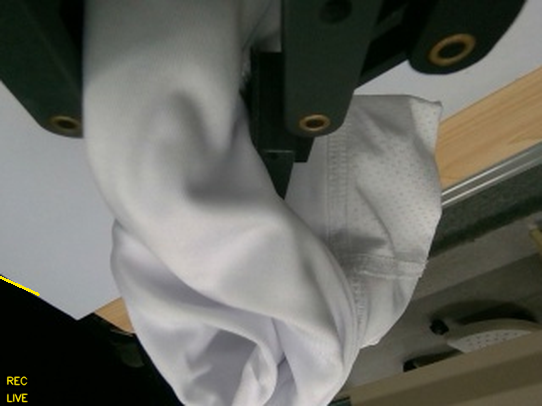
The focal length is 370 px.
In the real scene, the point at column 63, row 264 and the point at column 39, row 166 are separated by 14.8cm, point to point.
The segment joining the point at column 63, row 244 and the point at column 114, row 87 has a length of 42.8cm.
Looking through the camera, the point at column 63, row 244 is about 42.5cm away.
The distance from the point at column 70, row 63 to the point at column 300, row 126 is 4.4cm.
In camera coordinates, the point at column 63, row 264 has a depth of 44.7cm.
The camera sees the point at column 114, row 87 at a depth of 6.6cm.
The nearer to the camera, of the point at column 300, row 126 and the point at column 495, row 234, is the point at column 300, row 126.
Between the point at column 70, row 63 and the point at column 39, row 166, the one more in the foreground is the point at column 70, row 63.
